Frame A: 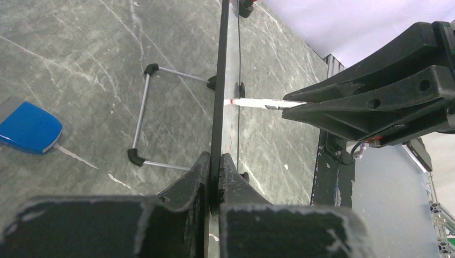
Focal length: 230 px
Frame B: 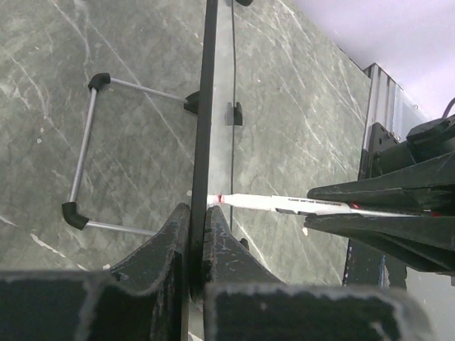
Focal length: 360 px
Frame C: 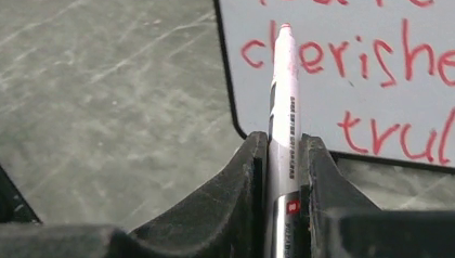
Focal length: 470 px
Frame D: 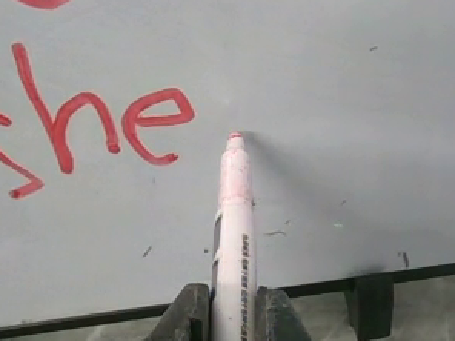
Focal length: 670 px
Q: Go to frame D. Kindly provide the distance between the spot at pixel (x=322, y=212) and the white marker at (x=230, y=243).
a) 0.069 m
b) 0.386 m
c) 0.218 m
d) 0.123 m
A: a)
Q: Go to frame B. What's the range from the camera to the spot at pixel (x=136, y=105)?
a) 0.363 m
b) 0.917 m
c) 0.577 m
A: a)
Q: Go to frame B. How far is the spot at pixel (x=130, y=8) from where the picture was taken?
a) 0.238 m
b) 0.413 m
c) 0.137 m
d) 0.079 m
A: b)
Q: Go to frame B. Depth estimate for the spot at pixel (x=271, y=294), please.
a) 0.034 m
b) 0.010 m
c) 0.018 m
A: a)
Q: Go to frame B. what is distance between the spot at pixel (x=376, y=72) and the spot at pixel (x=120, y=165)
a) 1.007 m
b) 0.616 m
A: b)
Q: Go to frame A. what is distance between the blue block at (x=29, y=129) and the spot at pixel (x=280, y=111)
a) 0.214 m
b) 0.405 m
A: b)
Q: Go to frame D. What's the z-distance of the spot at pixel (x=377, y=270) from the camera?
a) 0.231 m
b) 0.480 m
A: a)
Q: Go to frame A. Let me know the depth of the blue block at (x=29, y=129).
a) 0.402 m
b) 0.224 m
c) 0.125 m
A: b)
